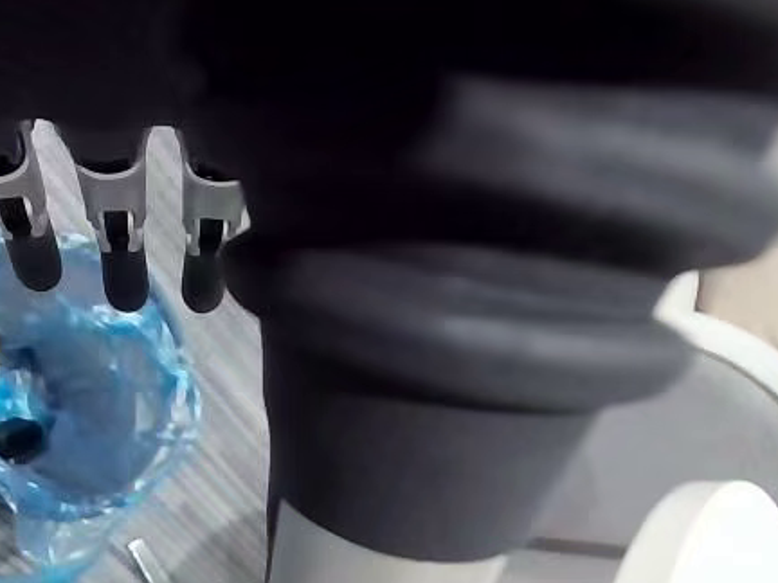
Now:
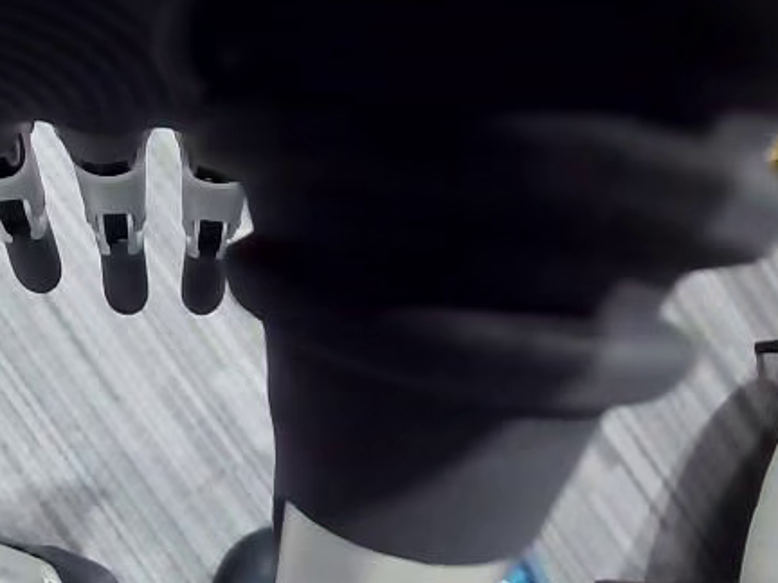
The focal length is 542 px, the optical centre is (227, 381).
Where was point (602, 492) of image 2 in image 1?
hidden
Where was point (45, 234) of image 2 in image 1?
on the gripper
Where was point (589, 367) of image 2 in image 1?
on the gripper
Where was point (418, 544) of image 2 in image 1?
on the gripper
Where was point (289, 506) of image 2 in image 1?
on the gripper
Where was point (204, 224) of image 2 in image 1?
on the gripper
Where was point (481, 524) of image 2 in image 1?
on the gripper
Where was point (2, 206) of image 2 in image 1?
on the gripper
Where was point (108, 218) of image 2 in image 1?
on the gripper
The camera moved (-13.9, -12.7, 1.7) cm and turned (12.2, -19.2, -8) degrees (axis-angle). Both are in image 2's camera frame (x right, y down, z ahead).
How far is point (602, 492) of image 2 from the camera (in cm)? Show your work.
In image 1: hidden, so can't triangulate
Depth by eye ≈ 77.8 cm
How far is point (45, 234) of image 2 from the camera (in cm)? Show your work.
In image 1: it moves with the camera, so can't triangulate
Depth by eye ≈ 14.5 cm
